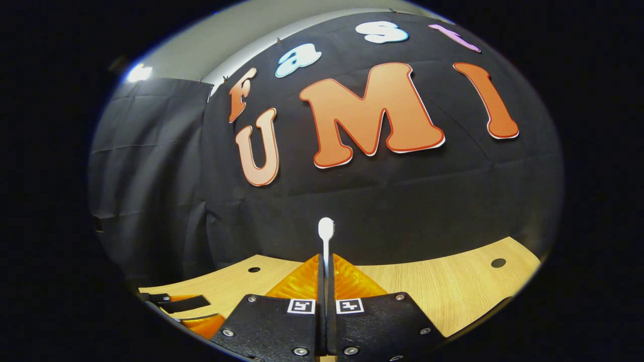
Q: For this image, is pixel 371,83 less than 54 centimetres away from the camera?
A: yep
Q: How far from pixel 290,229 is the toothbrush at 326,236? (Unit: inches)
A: Around 18.9 inches.
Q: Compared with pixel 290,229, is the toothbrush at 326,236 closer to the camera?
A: yep
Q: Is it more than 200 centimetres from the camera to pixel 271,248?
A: nope
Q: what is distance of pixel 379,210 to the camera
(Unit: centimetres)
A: Its depth is about 42.6 centimetres.
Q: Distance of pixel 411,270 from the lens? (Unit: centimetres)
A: Close to 38.1 centimetres.
